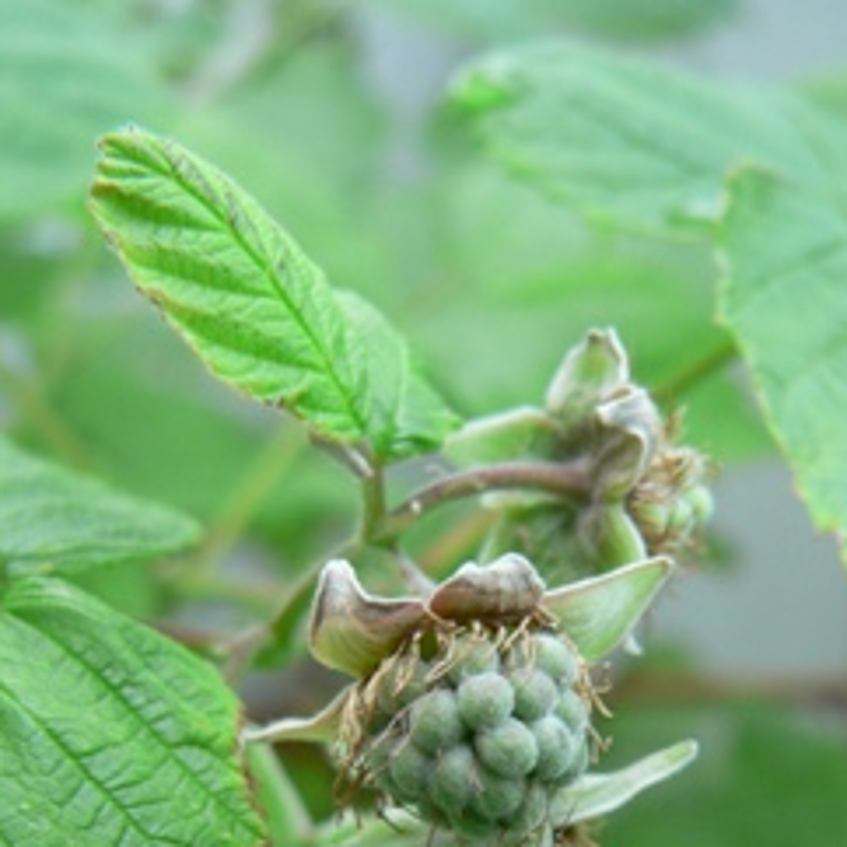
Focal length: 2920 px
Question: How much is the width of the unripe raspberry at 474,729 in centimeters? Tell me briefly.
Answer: About 1.3 cm across.

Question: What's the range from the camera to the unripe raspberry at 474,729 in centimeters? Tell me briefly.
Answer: 15.0 cm, roughly.

